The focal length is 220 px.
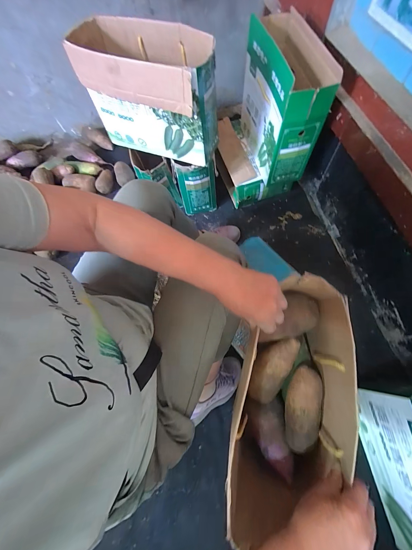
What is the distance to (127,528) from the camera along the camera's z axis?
0.64m

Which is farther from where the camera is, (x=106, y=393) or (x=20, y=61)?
(x=20, y=61)

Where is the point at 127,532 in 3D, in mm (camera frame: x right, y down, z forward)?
(-196, 658, 634)

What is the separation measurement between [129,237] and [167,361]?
0.20 m

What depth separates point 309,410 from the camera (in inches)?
16.80

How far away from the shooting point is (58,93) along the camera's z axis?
0.90 m

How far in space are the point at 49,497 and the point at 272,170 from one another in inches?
32.44

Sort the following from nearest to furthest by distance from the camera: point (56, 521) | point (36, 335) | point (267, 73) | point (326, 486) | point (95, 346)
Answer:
1. point (56, 521)
2. point (36, 335)
3. point (95, 346)
4. point (326, 486)
5. point (267, 73)

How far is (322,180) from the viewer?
31.99 inches

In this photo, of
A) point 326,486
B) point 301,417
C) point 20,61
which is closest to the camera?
point 326,486

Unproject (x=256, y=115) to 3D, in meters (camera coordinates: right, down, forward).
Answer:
(0.182, -0.564, 0.735)

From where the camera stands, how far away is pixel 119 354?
0.902 ft

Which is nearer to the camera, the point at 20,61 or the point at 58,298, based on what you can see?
the point at 58,298

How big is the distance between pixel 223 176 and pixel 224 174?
1.2cm

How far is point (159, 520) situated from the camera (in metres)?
0.63

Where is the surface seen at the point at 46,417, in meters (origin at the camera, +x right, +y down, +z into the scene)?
(-0.119, 0.105, 0.184)

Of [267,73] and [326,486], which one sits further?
[267,73]

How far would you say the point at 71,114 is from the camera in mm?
985

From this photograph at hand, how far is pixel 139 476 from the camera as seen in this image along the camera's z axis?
0.32 meters

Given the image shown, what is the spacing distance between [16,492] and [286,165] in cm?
84.5

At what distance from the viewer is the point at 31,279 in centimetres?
24.1

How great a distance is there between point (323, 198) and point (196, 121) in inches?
22.90

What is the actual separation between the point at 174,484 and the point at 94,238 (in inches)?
28.13
